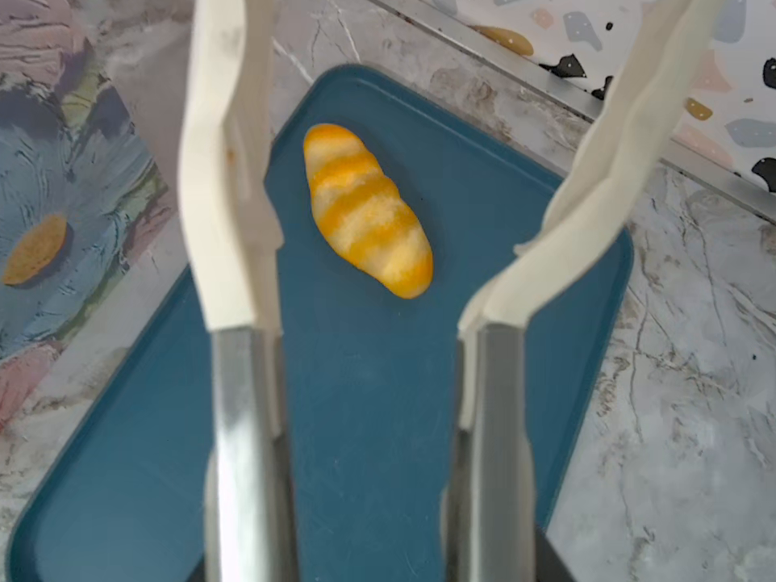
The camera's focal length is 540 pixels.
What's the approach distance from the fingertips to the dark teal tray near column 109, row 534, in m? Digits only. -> 0.138
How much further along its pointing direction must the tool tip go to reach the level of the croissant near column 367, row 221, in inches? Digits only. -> 9.9
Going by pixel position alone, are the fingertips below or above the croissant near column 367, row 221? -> below
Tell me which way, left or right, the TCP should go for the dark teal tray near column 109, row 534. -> left
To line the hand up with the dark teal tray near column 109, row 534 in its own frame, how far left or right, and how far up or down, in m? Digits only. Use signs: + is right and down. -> [-0.150, 0.199]
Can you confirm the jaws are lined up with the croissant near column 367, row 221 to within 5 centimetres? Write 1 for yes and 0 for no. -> 0
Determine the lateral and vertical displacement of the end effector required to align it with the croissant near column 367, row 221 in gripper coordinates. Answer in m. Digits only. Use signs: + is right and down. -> [-0.004, 0.071]
